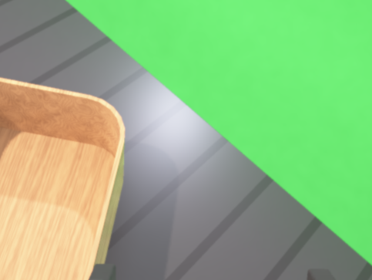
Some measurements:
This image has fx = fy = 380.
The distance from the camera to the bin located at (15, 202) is 32.5 centimeters.
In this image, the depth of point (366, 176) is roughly 55.4 centimeters.
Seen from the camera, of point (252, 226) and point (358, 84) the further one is point (358, 84).
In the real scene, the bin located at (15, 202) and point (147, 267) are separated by 12.8 centimeters, point to point.
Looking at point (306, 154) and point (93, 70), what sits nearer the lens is point (93, 70).
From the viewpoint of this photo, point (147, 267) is 31.7 centimeters away.
